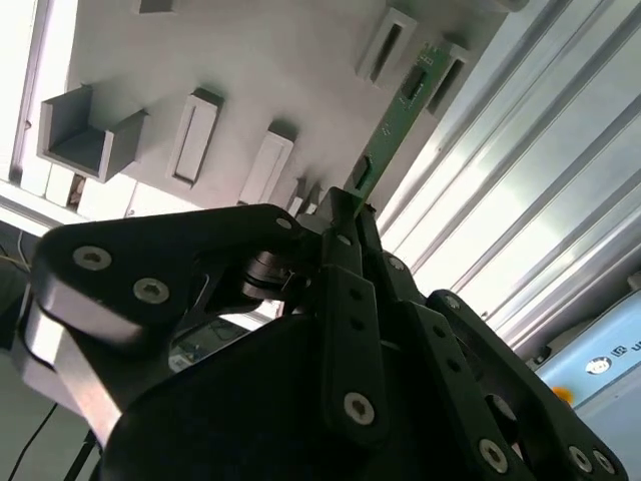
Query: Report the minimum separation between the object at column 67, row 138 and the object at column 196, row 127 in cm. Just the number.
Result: 2.0
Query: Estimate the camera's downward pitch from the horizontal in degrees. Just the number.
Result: 58
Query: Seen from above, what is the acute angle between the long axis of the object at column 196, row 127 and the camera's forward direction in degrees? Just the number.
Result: 25
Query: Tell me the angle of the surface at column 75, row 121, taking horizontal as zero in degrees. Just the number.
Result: 86
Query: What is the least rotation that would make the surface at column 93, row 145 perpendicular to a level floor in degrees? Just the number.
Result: 8
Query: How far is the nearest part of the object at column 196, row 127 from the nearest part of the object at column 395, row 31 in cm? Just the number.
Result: 7.7
